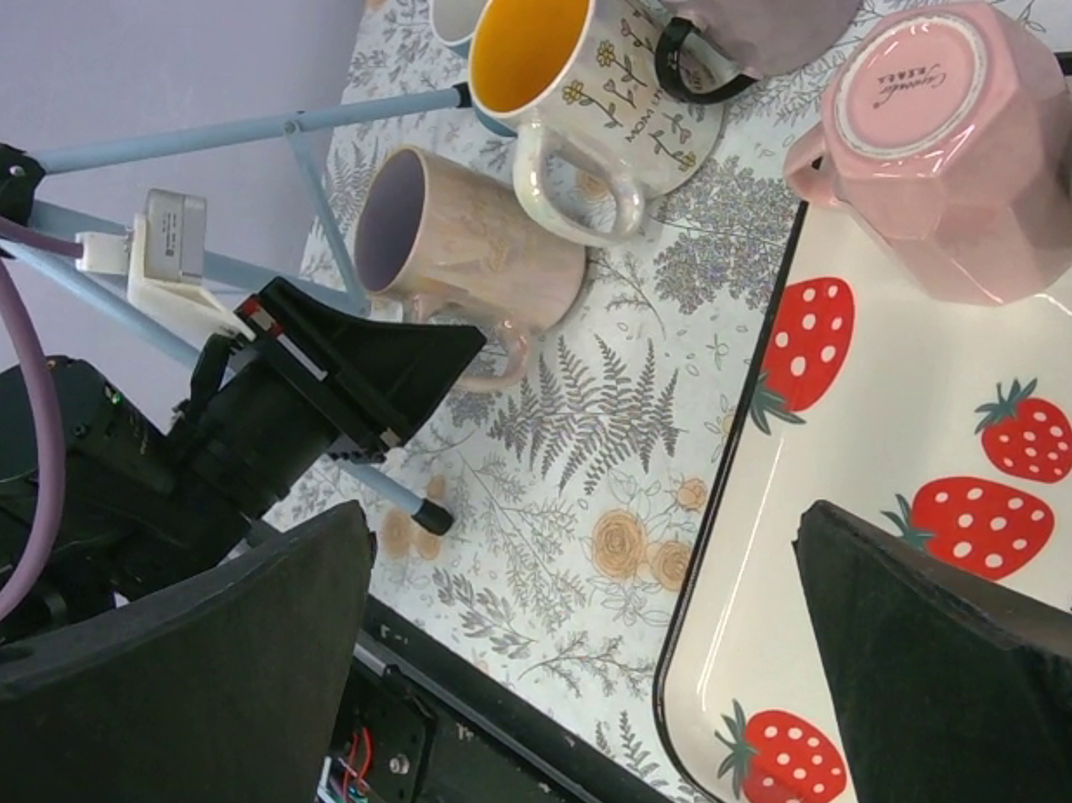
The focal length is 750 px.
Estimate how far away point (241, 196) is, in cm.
72.5
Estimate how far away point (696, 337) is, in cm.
41.7
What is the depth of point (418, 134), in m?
0.630
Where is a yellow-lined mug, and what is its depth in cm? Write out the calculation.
Position in the image: (566, 85)
Endpoints: (513, 155), (656, 42)
Apparent size = √((656 − 513)² + (155 − 42)²) = 182 px
True size ≈ 8.8 cm
Distance = focal length × true size / apparent size = 750 × 8.8 / 182 = 36.3 cm
